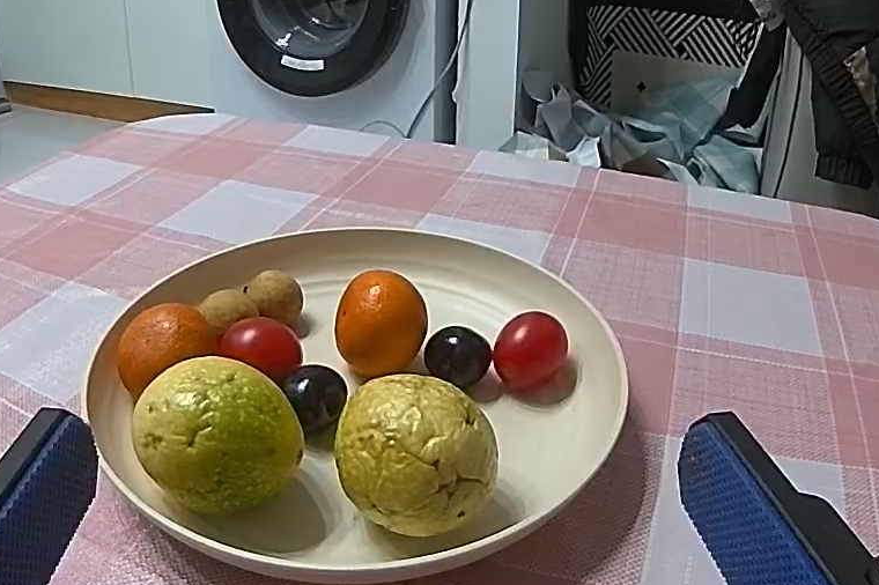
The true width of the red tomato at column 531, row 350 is 2.9 cm.
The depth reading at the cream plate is 23.8 cm.
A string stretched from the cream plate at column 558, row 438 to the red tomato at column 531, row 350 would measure 3.5 cm.
